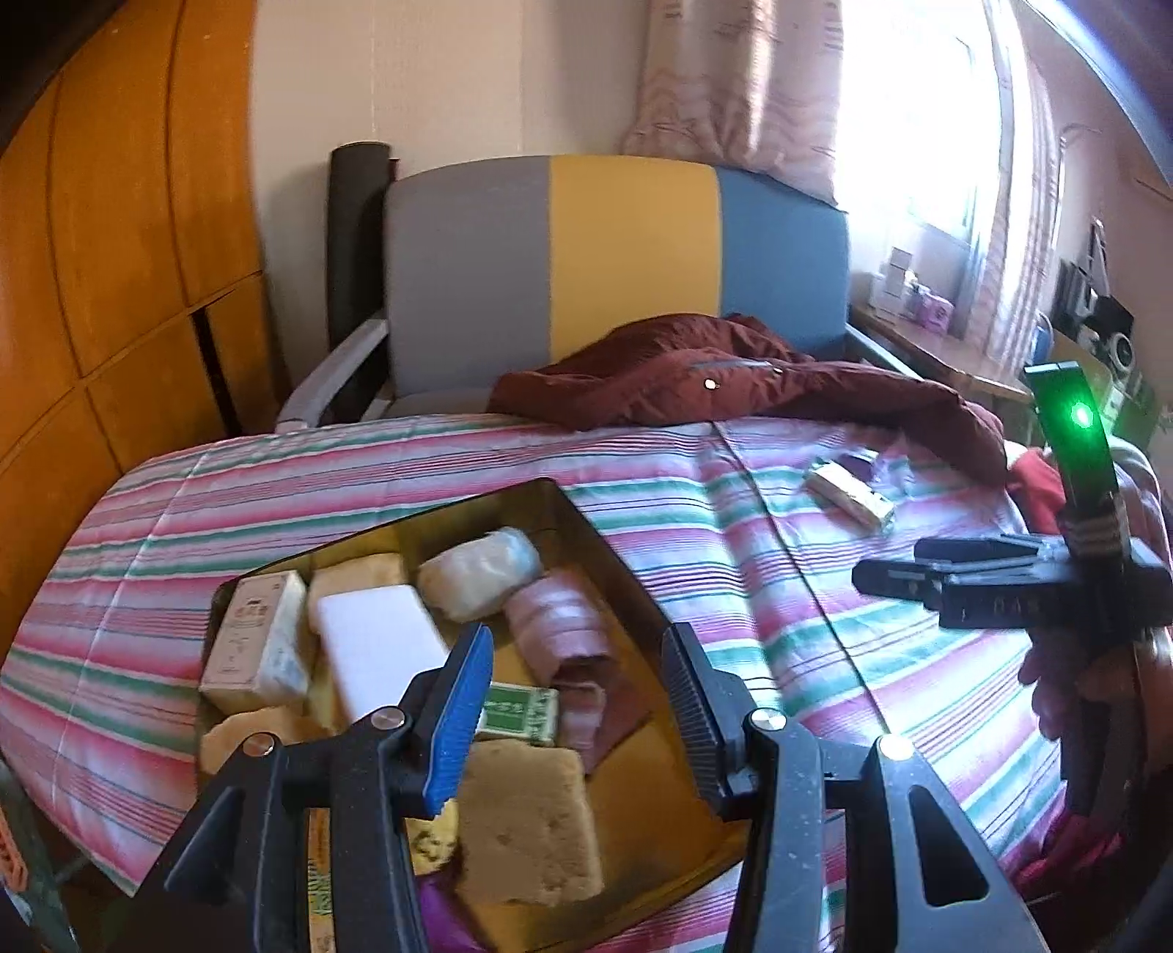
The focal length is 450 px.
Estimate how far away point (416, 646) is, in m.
0.201
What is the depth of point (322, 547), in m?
0.279
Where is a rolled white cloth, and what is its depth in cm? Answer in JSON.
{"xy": [481, 565], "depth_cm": 27.3}
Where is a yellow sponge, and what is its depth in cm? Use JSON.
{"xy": [525, 822], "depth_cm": 15.9}
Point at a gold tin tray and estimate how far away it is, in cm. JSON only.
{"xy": [617, 579], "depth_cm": 27.0}
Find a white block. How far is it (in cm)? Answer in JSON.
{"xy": [374, 638], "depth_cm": 19.7}
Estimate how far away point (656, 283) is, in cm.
87.3
